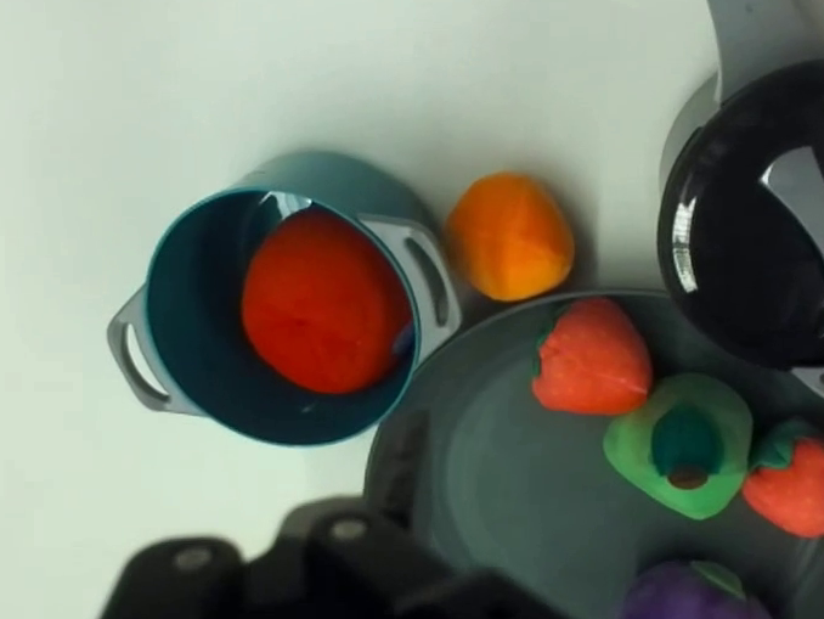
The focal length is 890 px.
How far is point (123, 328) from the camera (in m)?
0.371
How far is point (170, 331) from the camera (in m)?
0.378
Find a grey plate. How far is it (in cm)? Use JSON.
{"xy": [487, 467], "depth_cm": 46.8}
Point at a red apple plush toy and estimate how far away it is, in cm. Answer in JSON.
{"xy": [796, 489], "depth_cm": 39.5}
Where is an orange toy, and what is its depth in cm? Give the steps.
Pixel: (509, 234)
Edge pixels: (479, 180), (536, 295)
Span in the image = sqrt((536 - 479)^2 + (295 - 180)^2) = 128 px
Physical span ≈ 5.5 cm
Distance = focal length * physical span / span in the image = 890 * 5.5 / 128 = 38.2 cm
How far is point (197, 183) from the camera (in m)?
0.425
